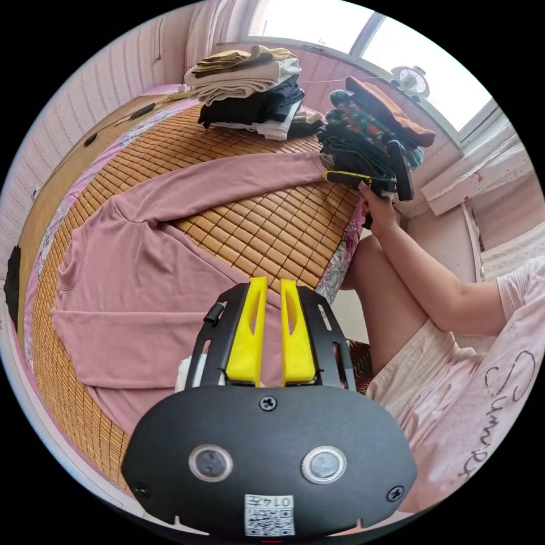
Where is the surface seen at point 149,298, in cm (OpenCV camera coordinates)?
(-26.2, 4.3, 27.5)

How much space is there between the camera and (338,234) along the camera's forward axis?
413mm

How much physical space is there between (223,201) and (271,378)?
0.44 meters

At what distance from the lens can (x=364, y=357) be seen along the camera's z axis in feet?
1.44

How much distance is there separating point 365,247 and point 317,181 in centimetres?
25.6

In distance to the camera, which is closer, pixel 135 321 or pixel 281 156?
pixel 135 321

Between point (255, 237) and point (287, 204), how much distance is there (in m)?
0.14

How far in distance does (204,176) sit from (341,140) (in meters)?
0.46

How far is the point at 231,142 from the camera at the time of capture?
43.0 cm

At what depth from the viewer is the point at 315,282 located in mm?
370

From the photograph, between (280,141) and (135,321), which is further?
(280,141)

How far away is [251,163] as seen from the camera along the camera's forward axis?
1.337 ft

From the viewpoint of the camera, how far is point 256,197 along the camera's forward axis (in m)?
0.39

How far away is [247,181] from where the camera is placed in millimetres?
389

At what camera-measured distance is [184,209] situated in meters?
0.33

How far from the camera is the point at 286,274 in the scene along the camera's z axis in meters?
0.36

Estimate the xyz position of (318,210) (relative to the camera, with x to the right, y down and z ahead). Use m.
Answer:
(0.126, -0.189, 0.418)

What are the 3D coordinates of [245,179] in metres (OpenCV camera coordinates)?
(-0.080, -0.274, 0.391)

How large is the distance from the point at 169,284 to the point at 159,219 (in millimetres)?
160

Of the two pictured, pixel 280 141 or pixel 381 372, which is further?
pixel 280 141

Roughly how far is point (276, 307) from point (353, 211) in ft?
1.26
